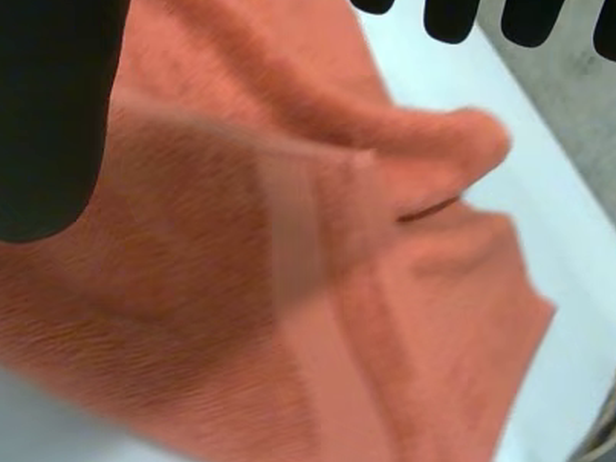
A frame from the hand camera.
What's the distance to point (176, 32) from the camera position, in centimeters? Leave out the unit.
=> 31.1
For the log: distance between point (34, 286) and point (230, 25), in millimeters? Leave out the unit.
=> 182
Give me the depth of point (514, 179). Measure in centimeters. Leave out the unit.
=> 50.3
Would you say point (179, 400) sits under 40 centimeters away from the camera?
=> Yes
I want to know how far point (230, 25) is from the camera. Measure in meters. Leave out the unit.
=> 0.323
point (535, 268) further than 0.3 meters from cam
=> Yes
